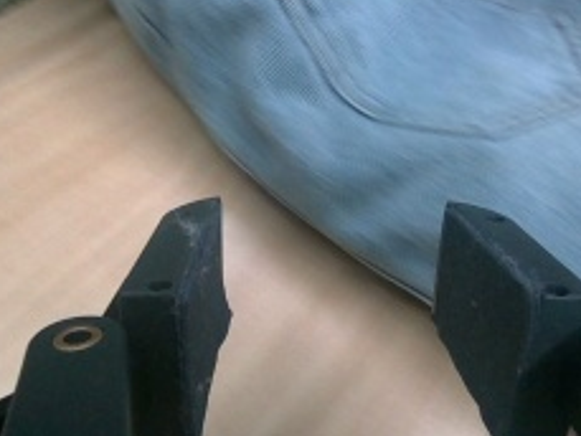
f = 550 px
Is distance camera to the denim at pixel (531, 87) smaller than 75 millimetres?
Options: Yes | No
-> No
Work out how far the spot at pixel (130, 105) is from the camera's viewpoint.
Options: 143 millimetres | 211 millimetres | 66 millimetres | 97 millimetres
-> 211 millimetres
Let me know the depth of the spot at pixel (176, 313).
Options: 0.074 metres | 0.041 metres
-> 0.074 metres
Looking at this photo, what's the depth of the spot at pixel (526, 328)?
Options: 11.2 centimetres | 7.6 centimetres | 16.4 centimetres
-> 7.6 centimetres
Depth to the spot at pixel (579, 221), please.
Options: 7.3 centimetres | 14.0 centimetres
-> 14.0 centimetres
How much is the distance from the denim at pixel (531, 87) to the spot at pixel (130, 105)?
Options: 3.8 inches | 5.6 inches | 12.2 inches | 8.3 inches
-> 5.6 inches
